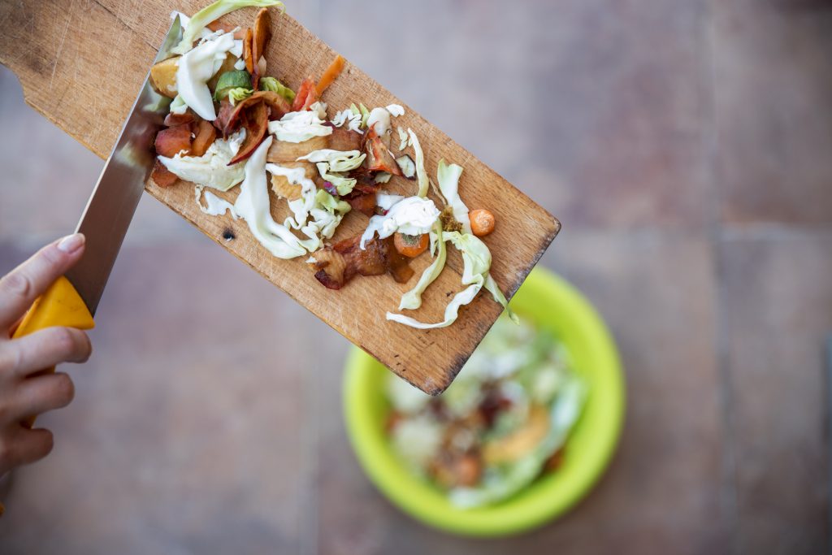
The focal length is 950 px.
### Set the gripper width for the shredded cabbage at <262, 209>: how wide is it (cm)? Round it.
2 cm

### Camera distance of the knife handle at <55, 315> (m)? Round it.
0.66 m

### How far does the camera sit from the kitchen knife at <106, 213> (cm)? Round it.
67 cm

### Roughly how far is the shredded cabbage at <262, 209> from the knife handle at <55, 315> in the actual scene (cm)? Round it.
16 cm

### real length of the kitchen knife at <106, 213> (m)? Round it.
0.30 m

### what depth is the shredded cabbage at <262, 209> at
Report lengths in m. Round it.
0.68 m

